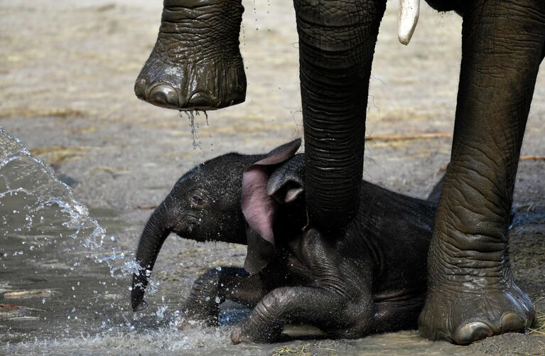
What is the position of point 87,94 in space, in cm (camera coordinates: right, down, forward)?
(-223, -100, 2437)

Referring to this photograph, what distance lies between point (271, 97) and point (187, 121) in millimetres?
2433

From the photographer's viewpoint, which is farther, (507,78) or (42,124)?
(42,124)

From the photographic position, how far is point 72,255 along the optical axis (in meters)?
12.3

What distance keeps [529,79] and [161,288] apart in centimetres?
336

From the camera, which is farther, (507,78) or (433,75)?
(433,75)

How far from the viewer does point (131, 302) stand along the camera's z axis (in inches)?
389

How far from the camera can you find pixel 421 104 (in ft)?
73.8

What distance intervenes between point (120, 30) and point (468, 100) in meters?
21.0

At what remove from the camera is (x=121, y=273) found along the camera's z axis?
11641 millimetres

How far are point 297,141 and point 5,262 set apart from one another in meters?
3.09

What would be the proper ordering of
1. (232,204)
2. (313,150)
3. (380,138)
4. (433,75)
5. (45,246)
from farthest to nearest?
(433,75) → (380,138) → (45,246) → (232,204) → (313,150)

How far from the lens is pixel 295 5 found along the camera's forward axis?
7500 millimetres

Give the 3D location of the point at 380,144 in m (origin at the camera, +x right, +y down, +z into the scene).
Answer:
(1.00, -0.31, 18.80)

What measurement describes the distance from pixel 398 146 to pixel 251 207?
950 centimetres

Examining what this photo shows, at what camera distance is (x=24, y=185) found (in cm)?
1537

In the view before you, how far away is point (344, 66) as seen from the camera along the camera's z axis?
7.49 m

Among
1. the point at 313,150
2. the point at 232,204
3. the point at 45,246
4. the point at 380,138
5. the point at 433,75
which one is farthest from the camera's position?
the point at 433,75

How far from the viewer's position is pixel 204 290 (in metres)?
9.84

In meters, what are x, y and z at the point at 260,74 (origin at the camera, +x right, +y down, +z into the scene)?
(-0.15, -1.28, 25.00)

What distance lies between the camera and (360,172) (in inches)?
329

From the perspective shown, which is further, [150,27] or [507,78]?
[150,27]

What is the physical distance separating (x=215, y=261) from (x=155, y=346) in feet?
11.2
